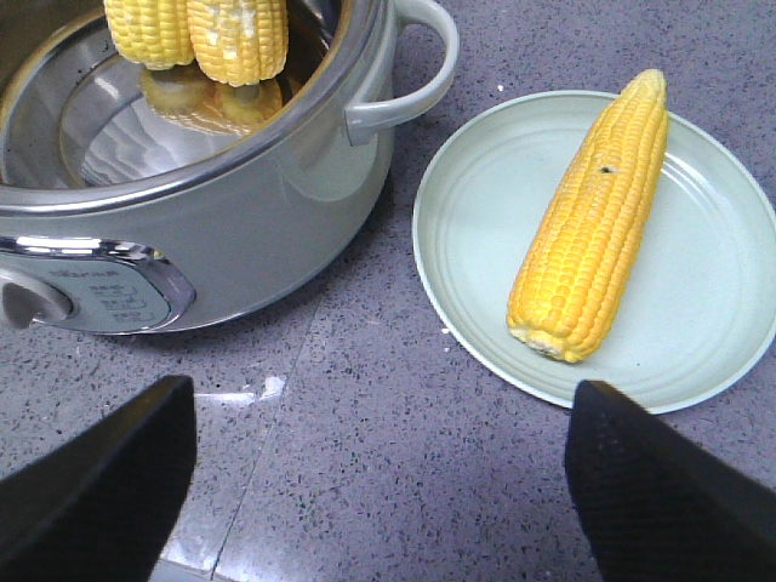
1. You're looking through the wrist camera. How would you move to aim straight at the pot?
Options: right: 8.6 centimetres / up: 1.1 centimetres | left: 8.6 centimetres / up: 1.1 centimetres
left: 8.6 centimetres / up: 1.1 centimetres
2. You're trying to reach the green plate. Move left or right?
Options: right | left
right
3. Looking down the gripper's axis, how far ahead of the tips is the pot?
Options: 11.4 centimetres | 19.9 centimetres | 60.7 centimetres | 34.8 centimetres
11.4 centimetres
